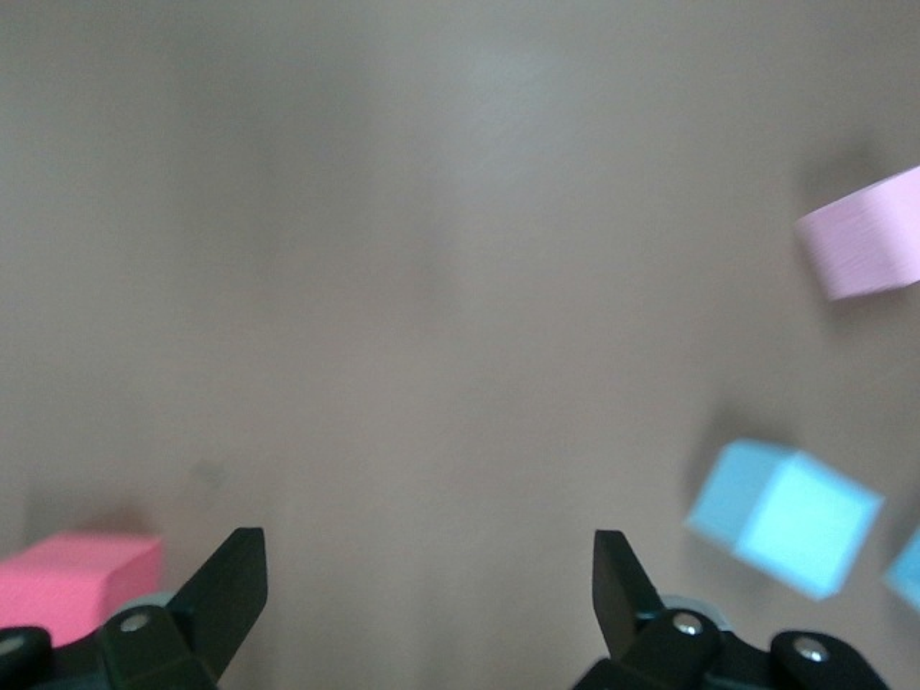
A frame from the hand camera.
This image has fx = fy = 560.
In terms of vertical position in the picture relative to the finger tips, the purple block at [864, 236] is further up.
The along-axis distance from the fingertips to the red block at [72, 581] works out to 10 centimetres.
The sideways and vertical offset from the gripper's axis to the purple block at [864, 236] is 25 centimetres right and 12 centimetres up.
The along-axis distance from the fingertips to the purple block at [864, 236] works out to 18 centimetres.
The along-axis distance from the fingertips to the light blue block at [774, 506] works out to 14 centimetres.
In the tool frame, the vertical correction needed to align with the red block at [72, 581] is 6 centimetres down.
